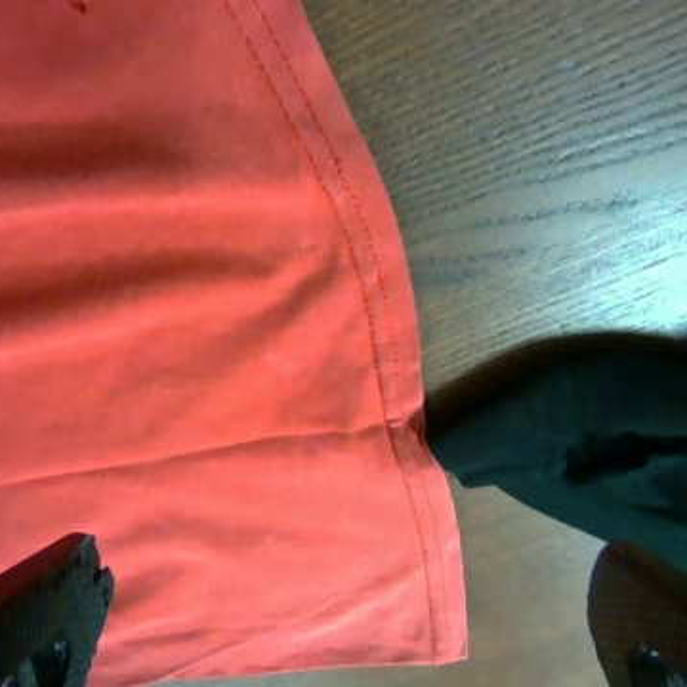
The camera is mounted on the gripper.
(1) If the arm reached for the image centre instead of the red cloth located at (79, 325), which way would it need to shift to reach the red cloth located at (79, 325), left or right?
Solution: left
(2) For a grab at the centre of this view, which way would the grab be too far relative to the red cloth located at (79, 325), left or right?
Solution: right
